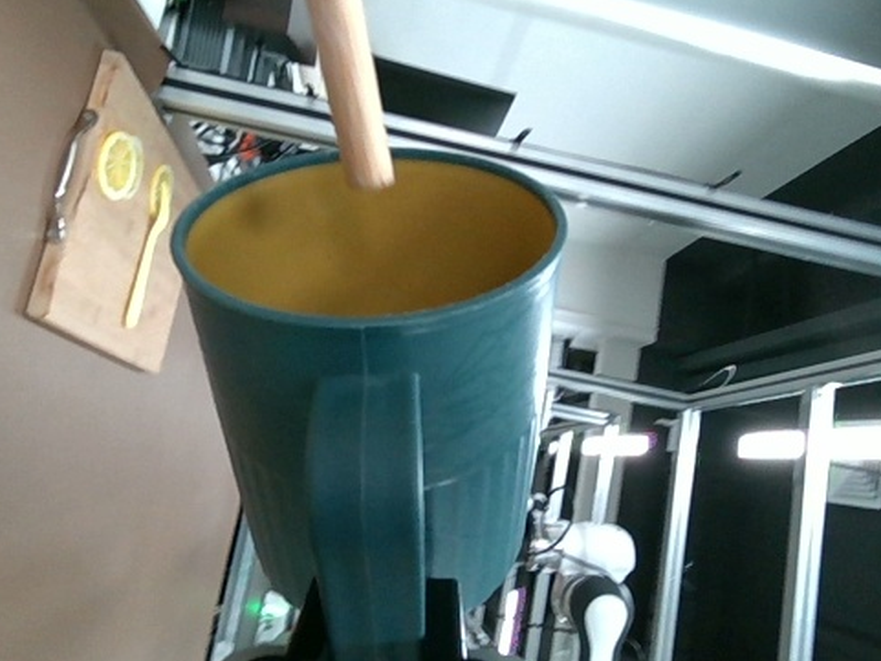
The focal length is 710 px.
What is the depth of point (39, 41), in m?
0.50
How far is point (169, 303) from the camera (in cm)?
87.0
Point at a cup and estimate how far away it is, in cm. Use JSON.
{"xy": [372, 323], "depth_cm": 11.1}
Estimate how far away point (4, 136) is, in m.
0.48
